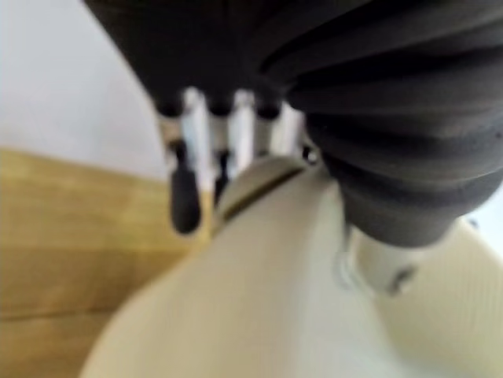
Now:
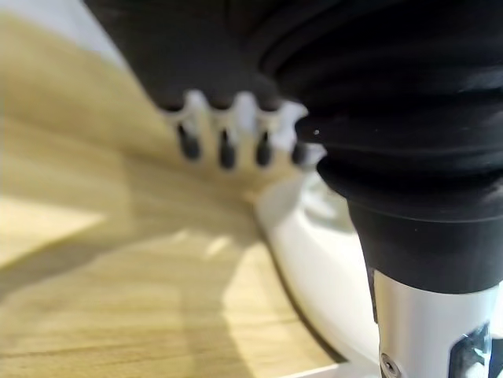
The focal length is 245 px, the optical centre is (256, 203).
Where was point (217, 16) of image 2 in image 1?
on the gripper
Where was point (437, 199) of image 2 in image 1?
on the gripper
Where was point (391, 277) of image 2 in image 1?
on the gripper
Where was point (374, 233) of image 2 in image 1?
on the gripper
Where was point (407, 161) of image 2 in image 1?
on the gripper
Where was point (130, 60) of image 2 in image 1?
on the gripper
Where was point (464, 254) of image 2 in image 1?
on the gripper
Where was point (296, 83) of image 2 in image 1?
on the gripper
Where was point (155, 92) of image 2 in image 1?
on the gripper
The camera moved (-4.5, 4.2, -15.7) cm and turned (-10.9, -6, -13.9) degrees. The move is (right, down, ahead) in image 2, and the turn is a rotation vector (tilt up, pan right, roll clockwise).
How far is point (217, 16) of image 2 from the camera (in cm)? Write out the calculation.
Match in image 1: it moves with the camera, so can't triangulate
Estimated depth ≈ 6.7 cm
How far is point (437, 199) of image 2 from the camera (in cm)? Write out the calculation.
Match in image 1: it moves with the camera, so can't triangulate
Estimated depth ≈ 6.1 cm
